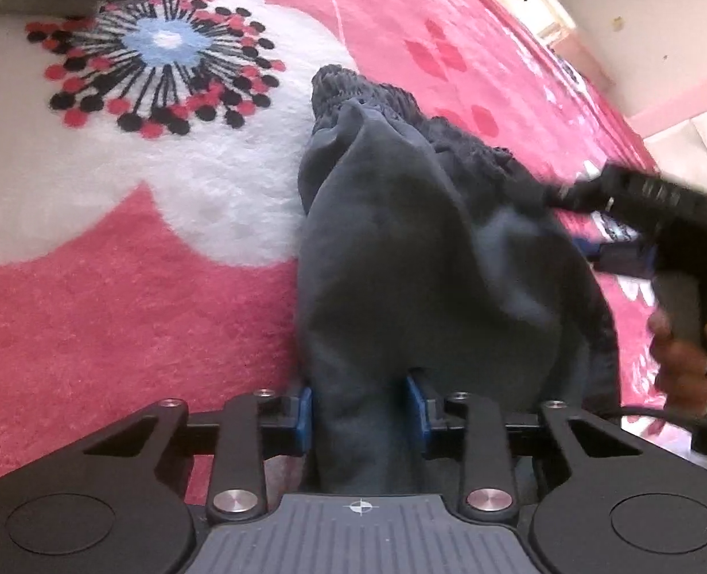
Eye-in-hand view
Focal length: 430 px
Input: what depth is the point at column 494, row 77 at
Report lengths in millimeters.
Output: About 433 millimeters from the camera.
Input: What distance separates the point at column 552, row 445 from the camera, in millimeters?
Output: Estimated at 79 millimeters.
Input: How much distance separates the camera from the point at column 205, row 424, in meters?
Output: Approximately 0.091 meters.
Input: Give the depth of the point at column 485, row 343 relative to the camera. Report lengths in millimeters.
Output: Its depth is about 160 millimeters.
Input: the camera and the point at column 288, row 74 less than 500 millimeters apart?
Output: Yes
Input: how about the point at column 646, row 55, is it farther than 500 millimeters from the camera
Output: Yes
